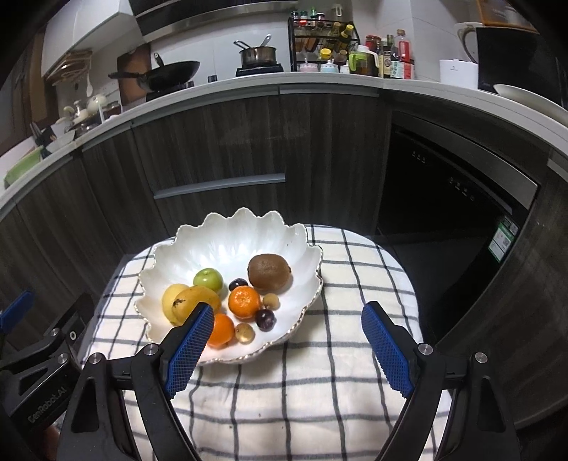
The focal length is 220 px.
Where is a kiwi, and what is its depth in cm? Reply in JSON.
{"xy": [269, 271], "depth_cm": 31.0}
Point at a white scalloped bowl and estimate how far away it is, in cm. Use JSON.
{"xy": [227, 241], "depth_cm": 40.6}
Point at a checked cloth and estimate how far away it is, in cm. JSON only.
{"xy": [320, 390], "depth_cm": 22.2}
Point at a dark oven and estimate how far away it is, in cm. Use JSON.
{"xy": [451, 199], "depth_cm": 42.0}
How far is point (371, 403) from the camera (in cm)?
19.9
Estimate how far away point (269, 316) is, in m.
0.28
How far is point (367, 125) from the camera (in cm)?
68.7
